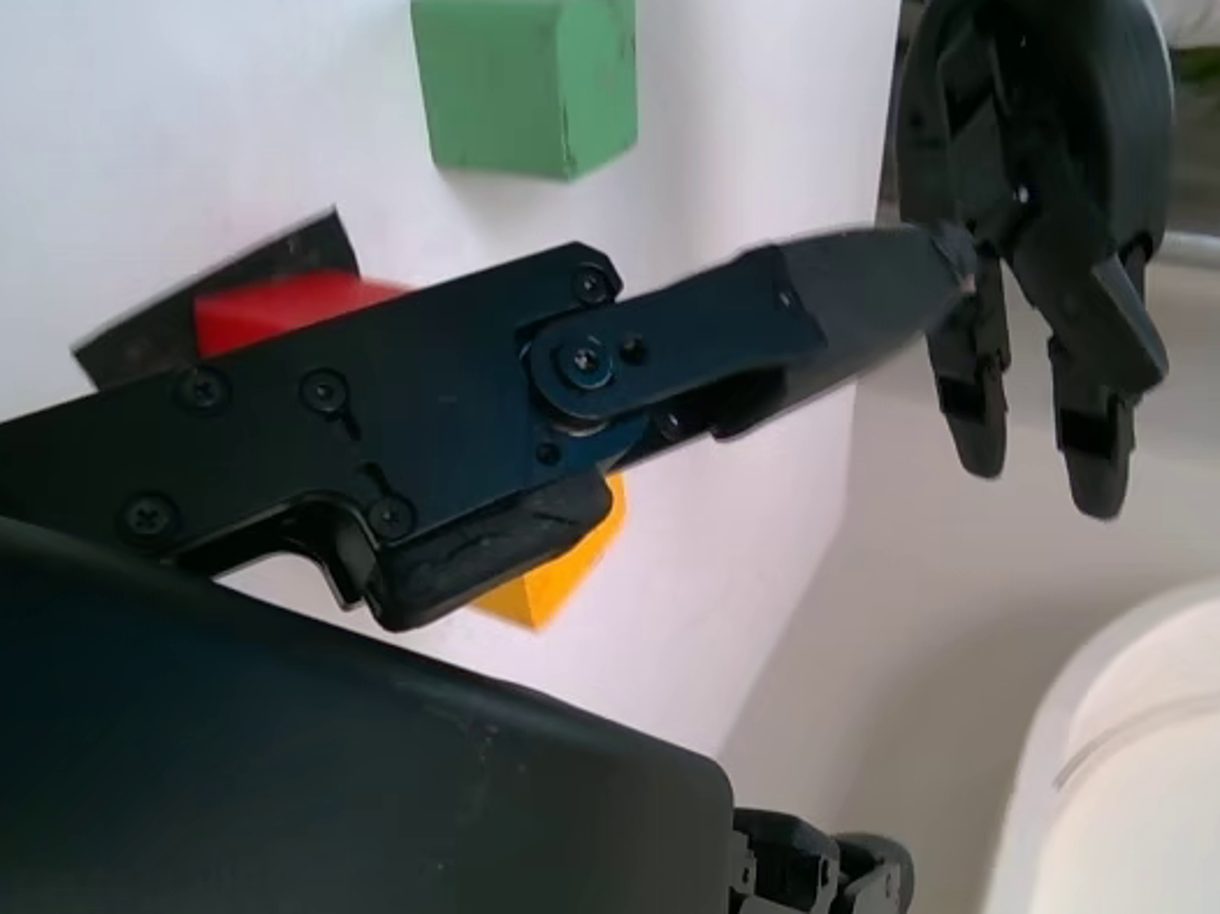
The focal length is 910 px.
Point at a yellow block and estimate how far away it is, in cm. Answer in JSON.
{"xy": [527, 601], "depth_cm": 21.4}
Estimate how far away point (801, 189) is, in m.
0.575
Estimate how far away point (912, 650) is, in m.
1.127
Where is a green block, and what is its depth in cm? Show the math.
Pixel: (527, 63)
Edges: (423, 81), (634, 81)
Size in the image = 634 - 423 = 211 px
Actual size: about 6.1 cm
Distance = focal length * actual size / size in the image = 910 * 6.1 / 211 = 26.3 cm
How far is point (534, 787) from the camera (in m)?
0.073
